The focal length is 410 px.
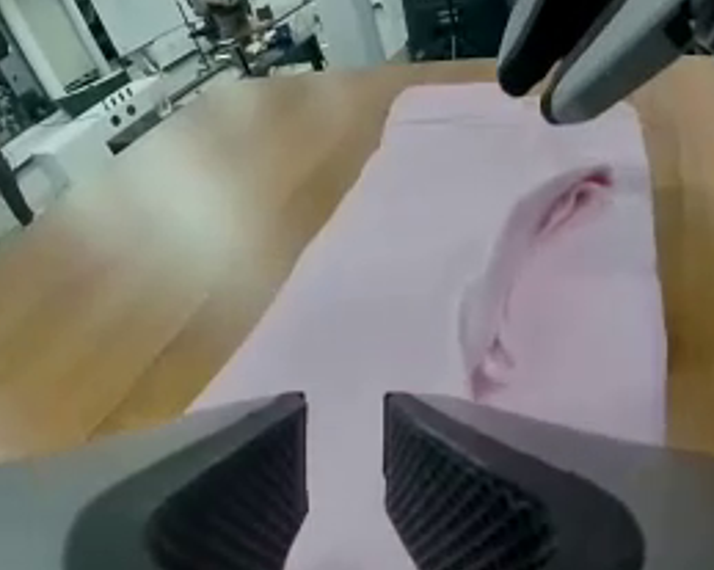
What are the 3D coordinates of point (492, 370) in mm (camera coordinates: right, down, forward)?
(78, 51, 242)

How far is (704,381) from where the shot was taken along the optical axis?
196 mm

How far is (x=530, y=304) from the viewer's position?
262 mm

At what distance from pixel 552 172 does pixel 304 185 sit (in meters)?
0.25

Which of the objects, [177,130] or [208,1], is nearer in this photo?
[177,130]

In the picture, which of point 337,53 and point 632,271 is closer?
point 632,271

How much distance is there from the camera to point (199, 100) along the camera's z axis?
31.68 inches

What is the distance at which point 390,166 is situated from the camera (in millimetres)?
396

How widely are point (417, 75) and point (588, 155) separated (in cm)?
33.1

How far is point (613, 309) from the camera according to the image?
0.24 metres

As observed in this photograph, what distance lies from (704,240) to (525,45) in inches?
7.53

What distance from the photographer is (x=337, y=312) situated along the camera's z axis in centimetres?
30.4

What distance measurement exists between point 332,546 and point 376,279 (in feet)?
0.59

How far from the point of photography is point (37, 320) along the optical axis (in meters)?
0.41

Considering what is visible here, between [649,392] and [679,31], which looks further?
[649,392]

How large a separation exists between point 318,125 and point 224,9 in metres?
3.65

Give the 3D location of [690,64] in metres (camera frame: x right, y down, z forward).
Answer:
(0.419, -0.249, 0.389)

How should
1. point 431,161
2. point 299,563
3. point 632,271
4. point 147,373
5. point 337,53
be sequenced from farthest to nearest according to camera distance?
point 337,53 → point 431,161 → point 147,373 → point 632,271 → point 299,563

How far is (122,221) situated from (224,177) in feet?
0.50

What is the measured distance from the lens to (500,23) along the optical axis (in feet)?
5.93

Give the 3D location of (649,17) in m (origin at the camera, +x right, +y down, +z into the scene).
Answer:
(0.130, -0.109, 0.136)

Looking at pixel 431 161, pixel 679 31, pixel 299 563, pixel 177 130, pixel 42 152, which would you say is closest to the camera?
pixel 679 31

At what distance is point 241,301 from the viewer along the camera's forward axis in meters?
0.34
